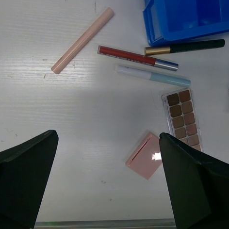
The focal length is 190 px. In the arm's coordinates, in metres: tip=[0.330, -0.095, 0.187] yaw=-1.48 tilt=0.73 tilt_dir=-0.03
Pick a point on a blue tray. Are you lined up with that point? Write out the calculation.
Blue tray: pixel (207, 15)
Spot straight below the gripper: (101, 107)
Gap right in the image ≈ 0.157 m
Gap up in the image ≈ 0.141 m
Image right, in the arm's axes = (cos(yaw), sin(yaw)) = (cos(-1.48), sin(-1.48)) = (0.091, -0.996)
Image up, in the arm's axes = (-sin(yaw), cos(yaw)) = (0.996, 0.091)
Move = gap right * image right + gap up * image up = 0.157 * (0.091, -0.996) + 0.141 * (0.996, 0.091) = (0.155, -0.144) m
New position = tip + move = (0.330, -0.095) + (0.155, -0.144) = (0.485, -0.239) m
Distance to move = sqrt(0.155^2 + (-0.144)^2) = 0.212 m
Lined up (within 0.02 m)? 0.212 >= 0.02, so no
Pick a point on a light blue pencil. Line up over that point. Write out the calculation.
Light blue pencil: pixel (153, 75)
Spot straight below the gripper: (101, 107)
Gap right in the image ≈ 0.084 m
Gap up in the image ≈ 0.053 m
Image right, in the arm's axes = (cos(yaw), sin(yaw)) = (cos(-1.48), sin(-1.48)) = (0.091, -0.996)
Image up, in the arm's axes = (-sin(yaw), cos(yaw)) = (0.996, 0.091)
Move = gap right * image right + gap up * image up = 0.084 * (0.091, -0.996) + 0.053 * (0.996, 0.091) = (0.060, -0.079) m
New position = tip + move = (0.330, -0.095) + (0.060, -0.079) = (0.390, -0.174) m
Distance to move = sqrt(0.060^2 + (-0.079)^2) = 0.099 m
Lined up before moving (within 0.02 m)? 0.099 >= 0.02, so no
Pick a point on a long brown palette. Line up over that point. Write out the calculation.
Long brown palette: pixel (184, 120)
Spot straight below the gripper: (101, 107)
Gap right in the image ≈ 0.144 m
Gap up in the image ≈ -0.022 m
Image right, in the arm's axes = (cos(yaw), sin(yaw)) = (cos(-1.48), sin(-1.48)) = (0.091, -0.996)
Image up, in the arm's axes = (-sin(yaw), cos(yaw)) = (0.996, 0.091)
Move = gap right * image right + gap up * image up = 0.144 * (0.091, -0.996) + (-0.022) * (0.996, 0.091) = (-0.009, -0.145) m
New position = tip + move = (0.330, -0.095) + (-0.009, -0.145) = (0.321, -0.240) m
Distance to move = sqrt((-0.009)^2 + (-0.145)^2) = 0.145 m
Lined up before moving (within 0.02 m)? 0.145 >= 0.02, so no
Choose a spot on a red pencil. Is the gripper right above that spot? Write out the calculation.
Red pencil: pixel (137, 57)
Spot straight below the gripper: (101, 107)
Gap right in the image ≈ 0.056 m
Gap up in the image ≈ 0.080 m
Image right, in the arm's axes = (cos(yaw), sin(yaw)) = (cos(-1.48), sin(-1.48)) = (0.091, -0.996)
Image up, in the arm's axes = (-sin(yaw), cos(yaw)) = (0.996, 0.091)
Move = gap right * image right + gap up * image up = 0.056 * (0.091, -0.996) + 0.080 * (0.996, 0.091) = (0.085, -0.048) m
New position = tip + move = (0.330, -0.095) + (0.085, -0.048) = (0.415, -0.143) m
Distance to move = sqrt(0.085^2 + (-0.048)^2) = 0.098 m
Lined up (within 0.02 m)? 0.098 >= 0.02, so no
